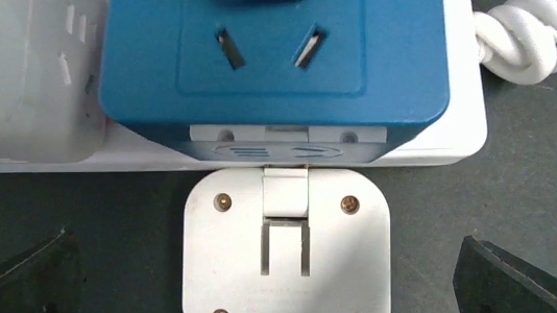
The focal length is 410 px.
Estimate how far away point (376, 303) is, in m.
0.124
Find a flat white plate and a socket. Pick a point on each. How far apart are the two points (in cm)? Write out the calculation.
Flat white plate: at (287, 284), depth ≈ 12.7 cm
Socket: at (462, 55), depth ≈ 12.7 cm
Offset in the image plane ≈ 9.0 cm
Depth offset = 12.7 − 12.7 = 0.0 cm
Straight-line distance = √(offset in the image plane² + depth offset²) = √(9.0² + 0.0²) = 9.0 cm
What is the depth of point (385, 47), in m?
0.068
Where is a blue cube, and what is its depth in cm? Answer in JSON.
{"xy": [277, 55], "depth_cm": 6.9}
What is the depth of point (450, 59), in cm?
12.7
